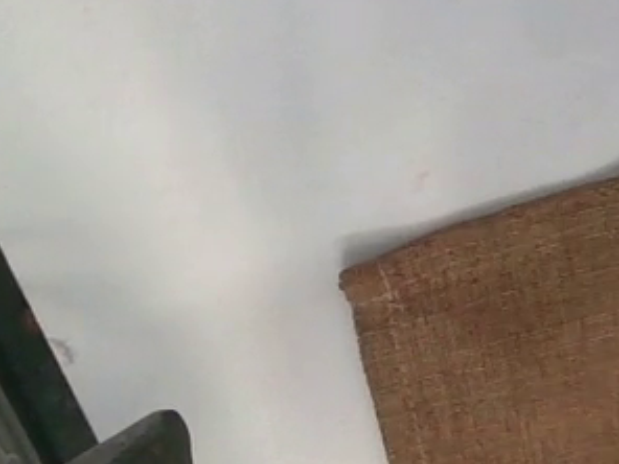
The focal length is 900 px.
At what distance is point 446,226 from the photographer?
19.1 cm

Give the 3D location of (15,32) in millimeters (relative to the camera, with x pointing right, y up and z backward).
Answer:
(-52, 36, -176)

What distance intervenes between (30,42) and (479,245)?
96 mm

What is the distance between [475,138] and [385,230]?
0.088ft

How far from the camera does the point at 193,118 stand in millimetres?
182

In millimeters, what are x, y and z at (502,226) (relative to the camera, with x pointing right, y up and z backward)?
(42, 1, -190)

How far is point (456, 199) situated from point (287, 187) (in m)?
0.04

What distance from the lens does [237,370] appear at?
0.664 feet

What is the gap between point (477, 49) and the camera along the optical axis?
0.582ft

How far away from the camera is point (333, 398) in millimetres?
205

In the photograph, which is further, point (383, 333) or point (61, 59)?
point (383, 333)

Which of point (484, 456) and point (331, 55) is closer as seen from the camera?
point (331, 55)

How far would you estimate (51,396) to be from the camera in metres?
0.21

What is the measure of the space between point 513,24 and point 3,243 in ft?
0.36

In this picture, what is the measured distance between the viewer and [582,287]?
0.20 metres

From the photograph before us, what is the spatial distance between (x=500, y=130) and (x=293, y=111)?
0.137 feet

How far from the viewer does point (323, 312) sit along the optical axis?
0.648 ft

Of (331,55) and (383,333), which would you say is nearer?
(331,55)

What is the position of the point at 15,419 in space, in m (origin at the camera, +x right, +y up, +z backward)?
(-0.066, -0.043, -0.211)

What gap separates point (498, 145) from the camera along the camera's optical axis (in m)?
0.18

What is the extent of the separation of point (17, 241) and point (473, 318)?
0.318ft
